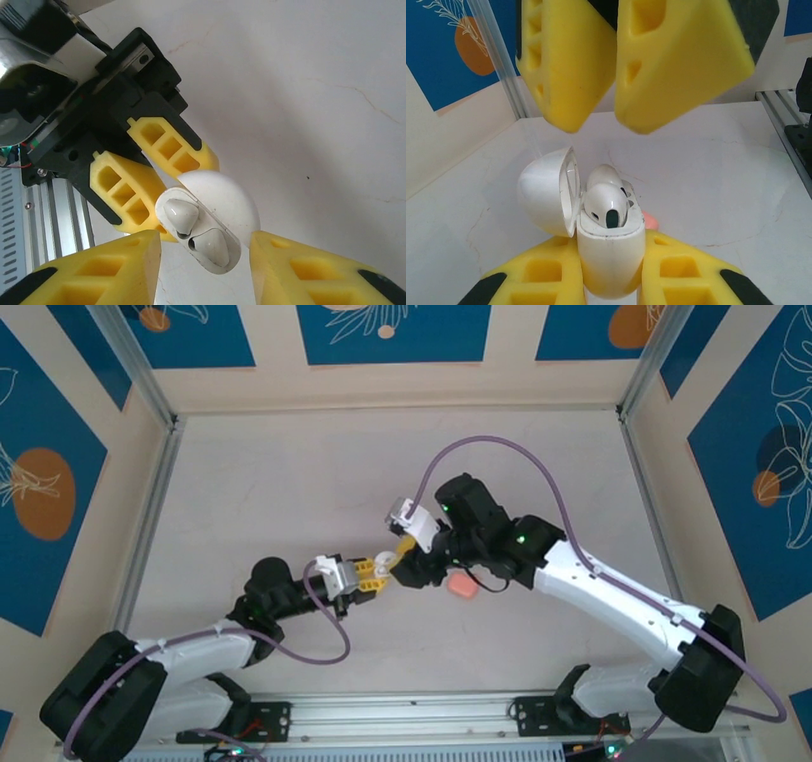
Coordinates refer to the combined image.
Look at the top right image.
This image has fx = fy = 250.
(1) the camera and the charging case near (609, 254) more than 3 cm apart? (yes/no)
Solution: Yes
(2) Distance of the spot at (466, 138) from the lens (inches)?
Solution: 26.8 in from the camera.
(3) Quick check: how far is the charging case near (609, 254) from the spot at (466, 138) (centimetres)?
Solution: Somewhere around 73.5 cm.
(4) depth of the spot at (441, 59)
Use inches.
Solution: It's about 24.5 in away.
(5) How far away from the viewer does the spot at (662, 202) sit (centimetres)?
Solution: About 35.8 cm from the camera.
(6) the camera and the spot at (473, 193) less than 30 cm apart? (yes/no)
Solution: No
